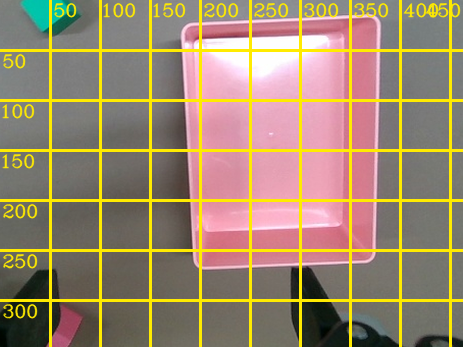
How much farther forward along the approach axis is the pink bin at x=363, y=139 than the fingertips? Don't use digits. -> Three hundred sixty-five millimetres
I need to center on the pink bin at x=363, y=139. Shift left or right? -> Right
